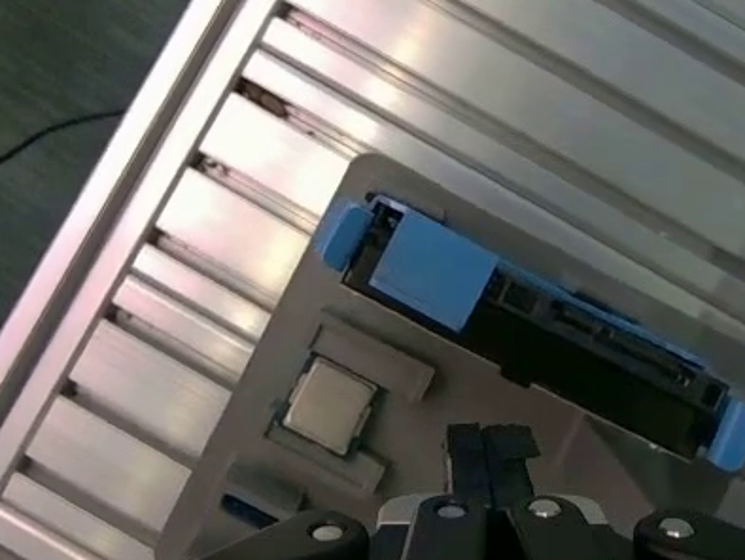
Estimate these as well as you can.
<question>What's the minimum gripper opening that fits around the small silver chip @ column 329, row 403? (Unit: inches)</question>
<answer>1.3</answer>
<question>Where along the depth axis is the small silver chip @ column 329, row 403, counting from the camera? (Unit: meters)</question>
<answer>0.324</answer>
